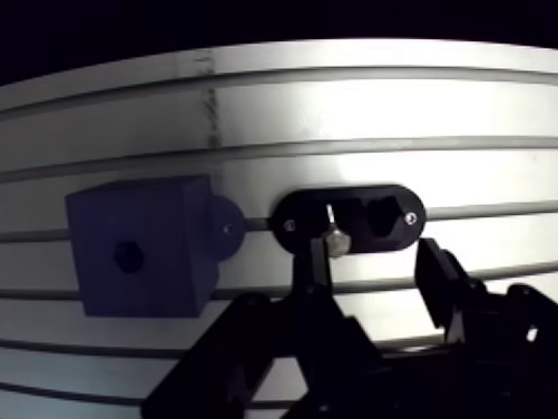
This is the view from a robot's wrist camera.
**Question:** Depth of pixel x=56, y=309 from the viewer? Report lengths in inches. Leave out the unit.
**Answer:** 12.4

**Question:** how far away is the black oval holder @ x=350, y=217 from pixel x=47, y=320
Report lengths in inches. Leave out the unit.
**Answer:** 10.3

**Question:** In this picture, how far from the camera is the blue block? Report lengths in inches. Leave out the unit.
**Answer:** 9.0

